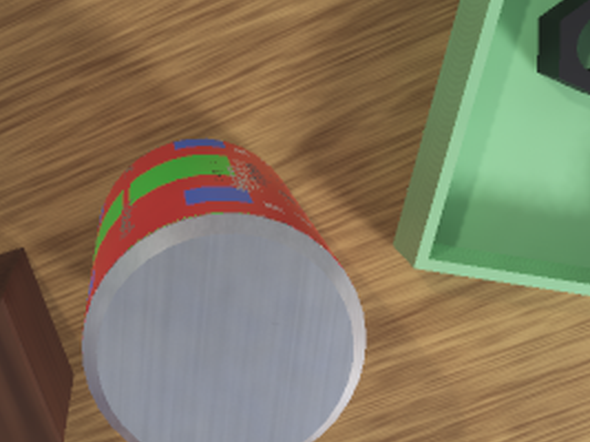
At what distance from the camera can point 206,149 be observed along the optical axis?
0.29 metres

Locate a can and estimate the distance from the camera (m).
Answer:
[217,312], 0.217 m

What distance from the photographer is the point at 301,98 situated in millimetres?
318

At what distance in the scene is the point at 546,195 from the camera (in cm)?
34.1

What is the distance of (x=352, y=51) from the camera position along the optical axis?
31.7 cm

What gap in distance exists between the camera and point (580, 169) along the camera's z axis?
1.116ft

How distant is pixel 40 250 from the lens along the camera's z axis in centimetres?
31.6
